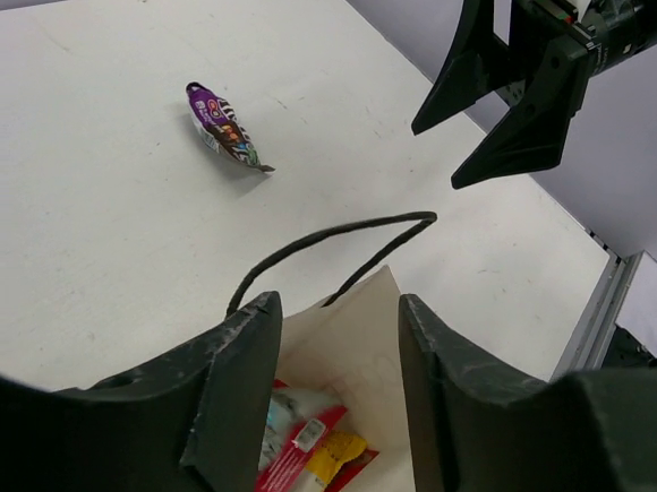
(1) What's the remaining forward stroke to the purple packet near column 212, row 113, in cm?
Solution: 32.7 cm
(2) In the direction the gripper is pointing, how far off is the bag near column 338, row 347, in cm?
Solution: 4.5 cm
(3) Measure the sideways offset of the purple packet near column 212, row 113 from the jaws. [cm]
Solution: left by 14.6 cm
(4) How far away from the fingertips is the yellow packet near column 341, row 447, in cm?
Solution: 18.1 cm
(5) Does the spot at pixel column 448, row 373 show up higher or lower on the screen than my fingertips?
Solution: lower
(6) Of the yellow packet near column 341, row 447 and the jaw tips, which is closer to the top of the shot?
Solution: the jaw tips
